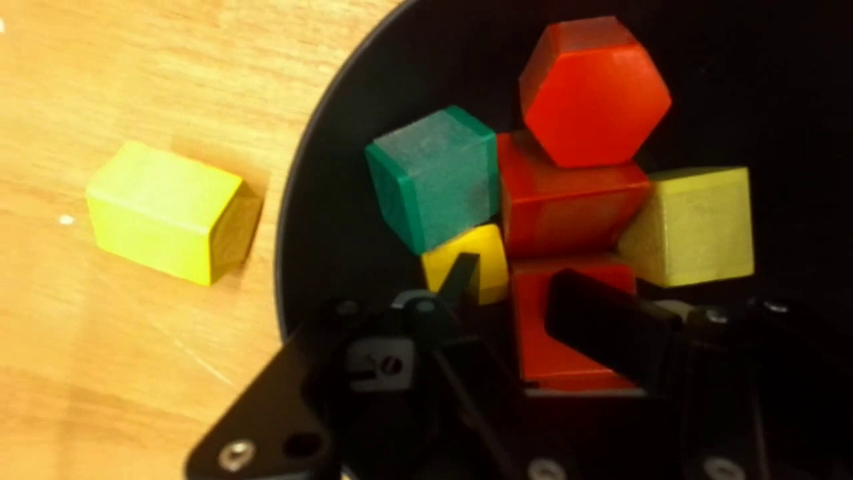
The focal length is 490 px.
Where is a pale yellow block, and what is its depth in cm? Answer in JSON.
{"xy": [685, 242], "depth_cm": 14.5}
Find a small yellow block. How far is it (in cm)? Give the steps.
Location: (173, 207)
Opposite edges: (150, 266), (188, 159)
Span in the image = sqrt((188 - 150)^2 + (266 - 159)^2) = 114 px
Actual span: about 3.9 cm
Distance = focal length * actual span / span in the image = 490 * 3.9 / 114 = 16.8 cm
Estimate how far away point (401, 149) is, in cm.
14.8
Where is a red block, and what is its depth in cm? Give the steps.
Location: (596, 101)
Opposite edges: (544, 31), (634, 153)
Span in the image = sqrt((634 - 544)^2 + (153 - 31)^2) = 152 px
Actual span: about 4.5 cm
Distance = focal length * actual span / span in the image = 490 * 4.5 / 152 = 14.5 cm
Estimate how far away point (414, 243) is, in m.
0.154
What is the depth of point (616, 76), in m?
0.132
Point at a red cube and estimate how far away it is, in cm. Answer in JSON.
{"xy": [555, 365], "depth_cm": 15.7}
